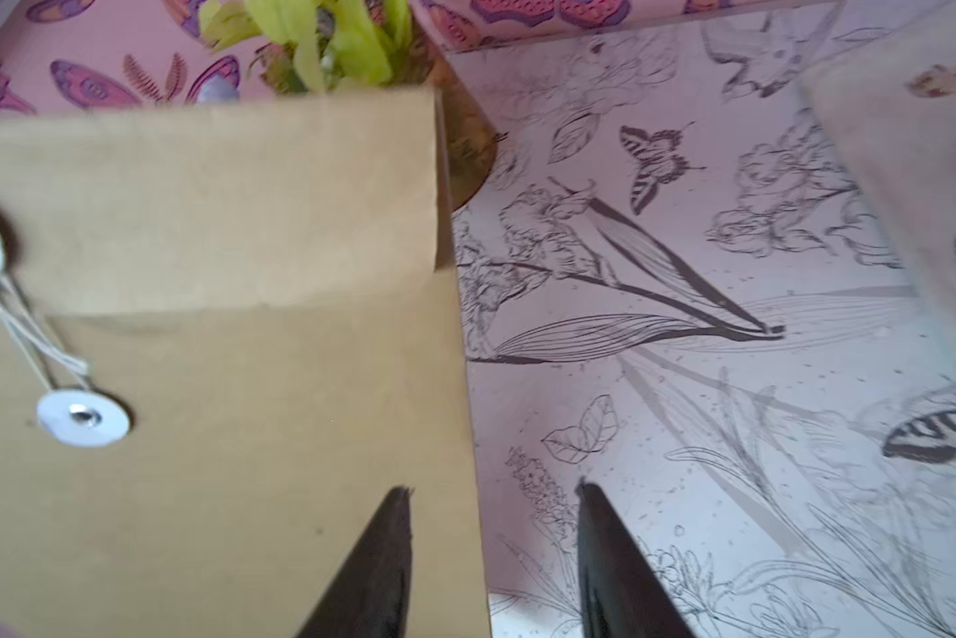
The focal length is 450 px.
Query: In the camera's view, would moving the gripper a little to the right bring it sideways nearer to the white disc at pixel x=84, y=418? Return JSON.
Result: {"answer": "no"}
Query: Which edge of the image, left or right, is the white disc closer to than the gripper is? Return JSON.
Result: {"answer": "left"}
